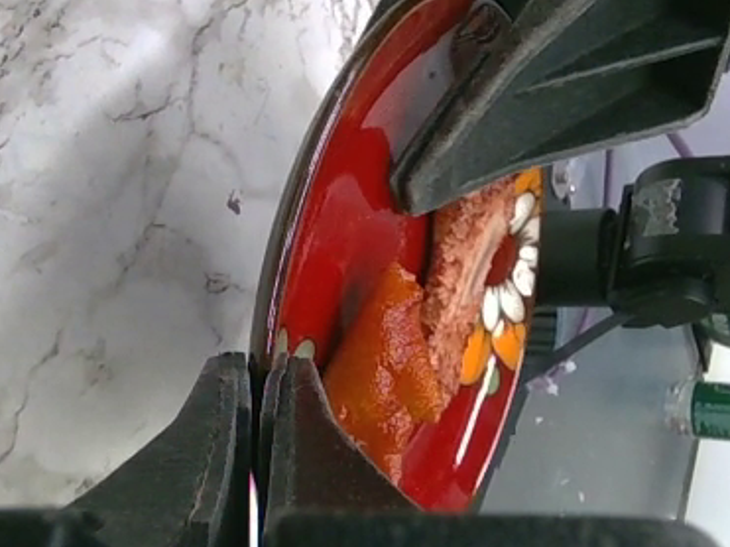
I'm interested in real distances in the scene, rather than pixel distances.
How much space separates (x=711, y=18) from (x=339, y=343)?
11.2cm

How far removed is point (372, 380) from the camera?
0.164 metres

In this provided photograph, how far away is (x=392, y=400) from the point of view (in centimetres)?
16.6

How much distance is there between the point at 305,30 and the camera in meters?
0.343

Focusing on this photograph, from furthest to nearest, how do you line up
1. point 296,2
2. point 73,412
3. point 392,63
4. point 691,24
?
point 296,2, point 73,412, point 691,24, point 392,63

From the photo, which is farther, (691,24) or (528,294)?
(528,294)

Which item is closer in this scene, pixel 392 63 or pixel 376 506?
pixel 376 506

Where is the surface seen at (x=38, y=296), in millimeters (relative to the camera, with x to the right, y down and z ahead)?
(-100, 7, 229)

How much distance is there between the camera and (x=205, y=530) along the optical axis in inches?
2.72

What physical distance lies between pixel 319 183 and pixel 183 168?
146 millimetres

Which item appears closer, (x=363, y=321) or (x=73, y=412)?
(x=363, y=321)

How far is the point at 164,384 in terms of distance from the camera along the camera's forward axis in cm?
27.1

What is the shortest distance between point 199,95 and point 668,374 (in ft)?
2.419

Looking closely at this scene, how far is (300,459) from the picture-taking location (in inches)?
3.59

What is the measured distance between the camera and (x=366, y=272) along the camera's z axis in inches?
7.22

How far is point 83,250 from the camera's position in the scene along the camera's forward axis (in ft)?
0.797

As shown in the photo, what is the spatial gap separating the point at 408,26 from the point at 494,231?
0.081 m

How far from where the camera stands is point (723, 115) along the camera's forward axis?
745 mm

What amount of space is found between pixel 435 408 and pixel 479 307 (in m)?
0.066

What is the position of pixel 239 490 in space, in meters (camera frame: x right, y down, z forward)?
(-0.016, 0.028, 0.098)

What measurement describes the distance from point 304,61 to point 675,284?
0.761 feet

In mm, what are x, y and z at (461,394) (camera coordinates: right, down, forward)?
(29, 37, 236)

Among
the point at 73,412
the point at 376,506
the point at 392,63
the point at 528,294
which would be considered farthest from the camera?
the point at 528,294
